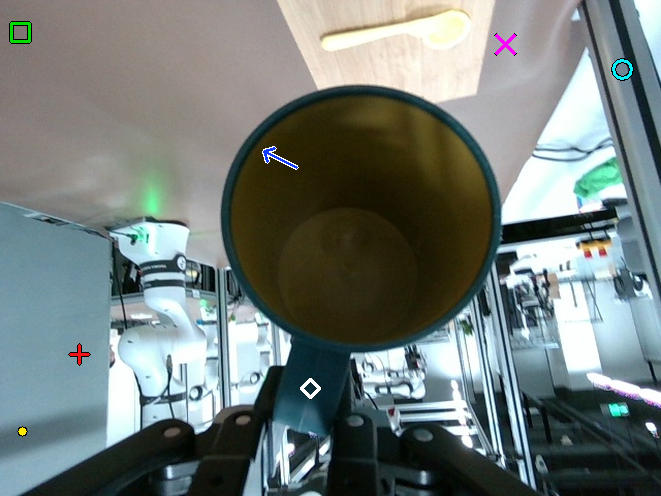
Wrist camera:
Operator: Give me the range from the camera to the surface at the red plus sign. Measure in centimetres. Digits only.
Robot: 169.6
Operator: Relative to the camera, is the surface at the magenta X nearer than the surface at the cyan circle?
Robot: Nope
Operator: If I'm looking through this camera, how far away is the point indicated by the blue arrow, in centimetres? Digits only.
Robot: 13.6
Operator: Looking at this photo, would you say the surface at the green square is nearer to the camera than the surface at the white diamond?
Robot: Nope
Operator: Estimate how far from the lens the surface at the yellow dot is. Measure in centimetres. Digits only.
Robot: 140.4
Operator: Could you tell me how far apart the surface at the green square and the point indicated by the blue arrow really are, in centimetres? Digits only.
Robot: 51.0
